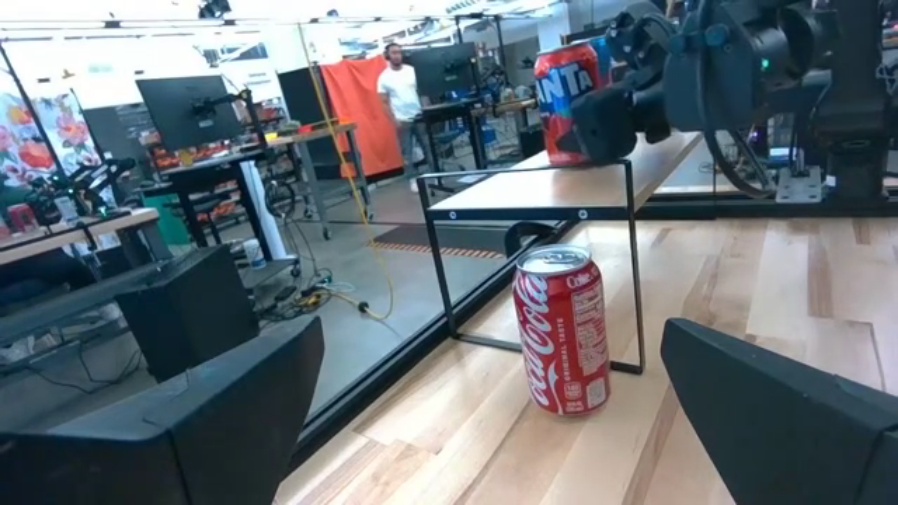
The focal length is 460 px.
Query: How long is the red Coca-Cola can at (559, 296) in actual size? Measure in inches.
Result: 5.0 inches
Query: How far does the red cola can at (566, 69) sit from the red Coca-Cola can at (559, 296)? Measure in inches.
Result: 9.9 inches
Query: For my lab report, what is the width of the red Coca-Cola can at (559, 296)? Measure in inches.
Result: 2.3 inches
